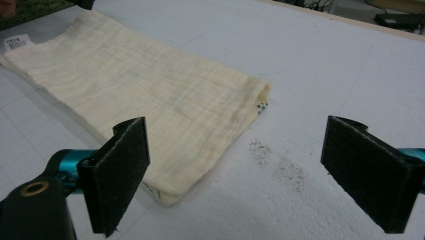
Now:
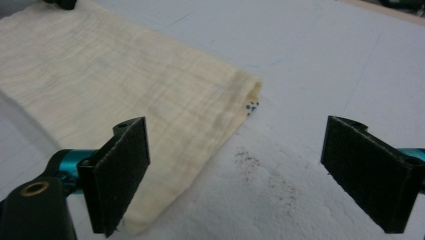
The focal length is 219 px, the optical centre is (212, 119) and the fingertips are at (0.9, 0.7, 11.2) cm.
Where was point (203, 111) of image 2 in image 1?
[221, 109]
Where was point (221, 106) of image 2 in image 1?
[236, 105]
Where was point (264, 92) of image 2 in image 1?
[271, 95]
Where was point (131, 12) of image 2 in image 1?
[155, 32]
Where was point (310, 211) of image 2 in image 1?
[316, 187]
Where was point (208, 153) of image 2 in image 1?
[227, 141]
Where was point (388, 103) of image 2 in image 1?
[382, 104]
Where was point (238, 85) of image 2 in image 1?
[250, 87]
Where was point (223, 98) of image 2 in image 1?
[237, 99]
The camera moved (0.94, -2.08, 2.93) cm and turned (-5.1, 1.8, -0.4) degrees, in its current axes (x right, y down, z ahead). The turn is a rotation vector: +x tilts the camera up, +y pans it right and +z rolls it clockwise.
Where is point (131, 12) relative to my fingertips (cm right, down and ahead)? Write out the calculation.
Match in image 1: (155, 32)
Lens distortion: small
Corrected for the turn = (155, 32) rotated by (5.1, -1.8, 0.4) degrees = (146, 7)
Disparity in x = 146 - 131 = 15 px
Pixels from centre = 146 - 212 = -66 px
Depth = (focal length · move right - pixels from centre · move ahead) / disparity = (219 · 0.94 - (-66) · 2.93) / 15 = (205.86 - (-193.38)) / 15 = 399.24 / 15 = 26.6 cm
Right of the camera ≈ -9.9 cm
Down from the camera ≈ -13.2 cm
From the fingertips = (right, down, depth) - fingertips = (-9.9, -13.2, 26.6) - (0.9, 0.7, 11.2) = (-10.8, -13.9, 15.4) cm
If I closed now, would that point be between the fingertips? no
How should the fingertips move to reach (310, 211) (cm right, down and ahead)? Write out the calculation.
Match in image 1: (316, 187)
Lens distortion: small
Corrected for the turn = (316, 187) rotated by (5.1, -1.8, 0.4) degrees = (305, 166)
Disparity in y = 166 - 211 = -45 px
Pixels from centre = 166 - 119 = 47 px
Depth = (focal length · move down - pixels from centre · move ahead) / disparity = (219 · (-2.08) - 47 · 2.93) / (-45) = (-455.52 - 137.71) / (-45) = -593.23 / (-45) = 13.2 cm
Right of the camera = (x - centre x) · depth / focal length = (310 - 212) · 13.2 / 219 = 5.9 cm
Down from the camera = (y - centre y) · depth / focal length = (211 - 119) · 13.2 / 219 = 5.5 cm
From the fingertips = (right, down, depth) - fingertips = (5.9, 5.5, 13.2) - (0.9, 0.7, 11.2) = (5.0, 4.8, 2.0) cm
If I closed now, would that point be between the fingertips? no
